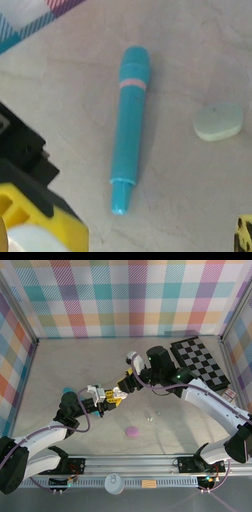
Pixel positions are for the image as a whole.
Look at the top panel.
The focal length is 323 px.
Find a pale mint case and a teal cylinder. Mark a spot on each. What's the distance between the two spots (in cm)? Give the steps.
Pale mint case: at (219, 121), depth ~ 37.9 cm
Teal cylinder: at (131, 127), depth ~ 41.2 cm
Gap across the image ~ 10.3 cm
Depth gap = 41.2 - 37.9 = 3.3 cm
Straight-line distance = sqrt(gap across the image**2 + depth gap**2) = sqrt(10.3**2 + 3.3**2) = 10.8 cm
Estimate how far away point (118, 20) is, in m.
0.574
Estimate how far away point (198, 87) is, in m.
0.445
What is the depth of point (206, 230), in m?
0.345
